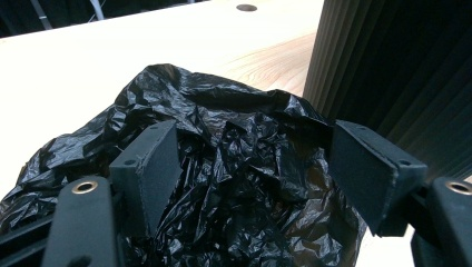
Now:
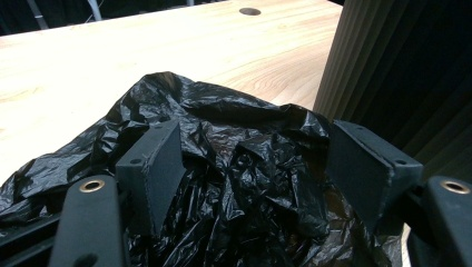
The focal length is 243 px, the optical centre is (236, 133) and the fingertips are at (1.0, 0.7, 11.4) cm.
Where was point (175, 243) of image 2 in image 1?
[174, 203]
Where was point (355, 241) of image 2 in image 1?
[333, 208]
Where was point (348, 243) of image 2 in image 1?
[328, 209]
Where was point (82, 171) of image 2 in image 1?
[96, 149]
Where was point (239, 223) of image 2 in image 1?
[228, 186]
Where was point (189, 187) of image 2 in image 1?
[187, 159]
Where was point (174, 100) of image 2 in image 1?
[173, 88]
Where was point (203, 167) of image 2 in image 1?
[199, 144]
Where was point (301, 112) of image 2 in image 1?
[285, 96]
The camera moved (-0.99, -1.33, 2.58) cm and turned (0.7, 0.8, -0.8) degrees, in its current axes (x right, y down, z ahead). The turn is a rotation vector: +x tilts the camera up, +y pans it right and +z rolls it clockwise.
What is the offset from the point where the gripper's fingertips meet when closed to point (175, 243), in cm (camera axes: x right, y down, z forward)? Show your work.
In image 1: (174, 203)
Lens distortion: small
Without the rotation = (174, 203) rotated by (-0.7, -0.8, 0.8) degrees = (169, 206)
Parallax in y = 206 - 243 = -37 px
Pixels from centre = 206 - 133 = 73 px
Depth = (focal length * move down - pixels from centre * move ahead) / parallax = (243 * (-1.33) - 73 * 2.58) / (-37) = (-323.19 - 188.34) / (-37) = -511.53 / (-37) = 13.8 cm
Right of the camera = (x - centre x) * depth / focal length = (175 - 236) * 13.8 / 243 = -3.5 cm
Down from the camera = (y - centre y) * depth / focal length = (243 - 133) * 13.8 / 243 = 6.2 cm
From the fingertips = (right, down, depth) - fingertips = (-3.5, 6.2, 13.8) - (1.0, 0.7, 11.4) = (-4.5, 5.5, 2.4) cm
Between the fingers? no
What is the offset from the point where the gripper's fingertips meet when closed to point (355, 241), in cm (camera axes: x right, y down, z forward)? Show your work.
In image 1: (333, 208)
Lens distortion: small
Without the rotation = (333, 208) rotated by (-0.7, -0.8, 0.8) degrees = (328, 212)
Parallax in y = 212 - 241 = -29 px
Pixels from centre = 212 - 133 = 79 px
Depth = (focal length * move down - pixels from centre * move ahead) / parallax = (243 * (-1.33) - 79 * 2.58) / (-29) = (-323.19 - 203.82) / (-29) = -527.01 / (-29) = 18.2 cm
Right of the camera ~ 9.1 cm
Down from the camera ~ 8.2 cm
From the fingertips = (right, down, depth) - fingertips = (9.1, 8.2, 18.2) - (1.0, 0.7, 11.4) = (8.1, 7.5, 6.8) cm
Between the fingers? no
